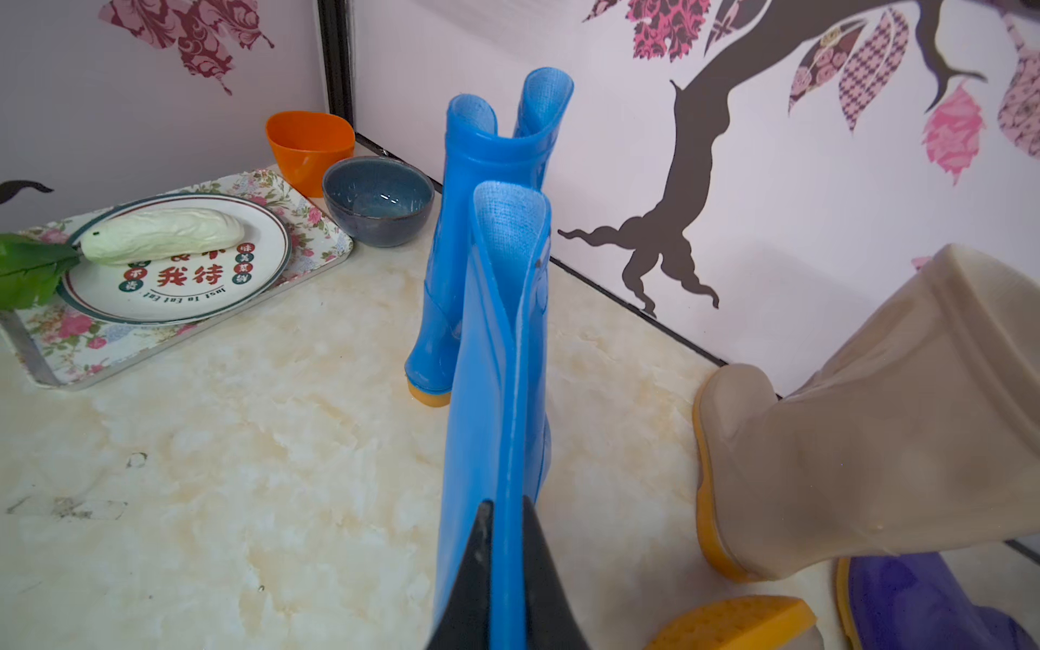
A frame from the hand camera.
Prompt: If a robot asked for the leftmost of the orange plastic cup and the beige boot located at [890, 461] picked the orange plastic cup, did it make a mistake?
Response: no

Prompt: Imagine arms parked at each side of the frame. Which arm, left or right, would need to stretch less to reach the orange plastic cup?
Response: left

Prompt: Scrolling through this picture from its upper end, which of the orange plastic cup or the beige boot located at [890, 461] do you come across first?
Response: the orange plastic cup

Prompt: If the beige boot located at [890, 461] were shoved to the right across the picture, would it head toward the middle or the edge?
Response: the edge

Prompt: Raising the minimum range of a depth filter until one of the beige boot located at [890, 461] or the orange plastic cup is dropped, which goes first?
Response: the beige boot

